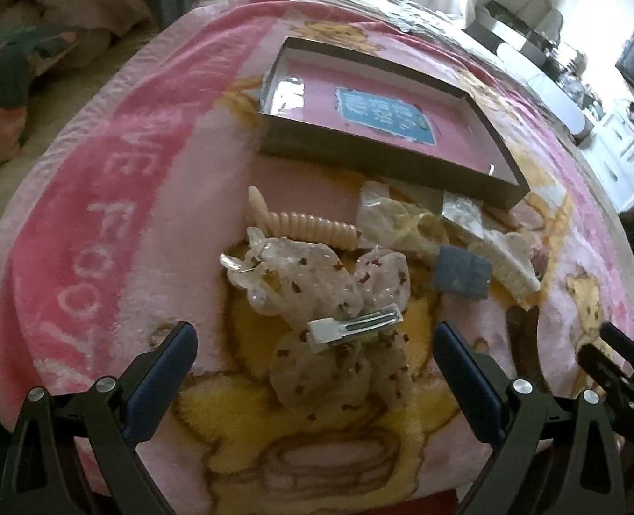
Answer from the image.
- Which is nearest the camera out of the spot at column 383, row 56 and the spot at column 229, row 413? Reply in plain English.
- It looks like the spot at column 229, row 413 is nearer.
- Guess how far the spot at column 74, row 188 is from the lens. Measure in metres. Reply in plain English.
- I'd estimate 0.167 m.
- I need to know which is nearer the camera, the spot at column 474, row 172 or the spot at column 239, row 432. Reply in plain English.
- The spot at column 239, row 432.
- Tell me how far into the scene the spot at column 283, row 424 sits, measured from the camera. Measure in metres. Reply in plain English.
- The spot at column 283, row 424 sits about 0.137 m away.
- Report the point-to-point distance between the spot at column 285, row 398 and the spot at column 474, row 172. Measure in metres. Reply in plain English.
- ~0.249 m
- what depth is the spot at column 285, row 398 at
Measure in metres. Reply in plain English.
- Somewhere near 0.124 m.
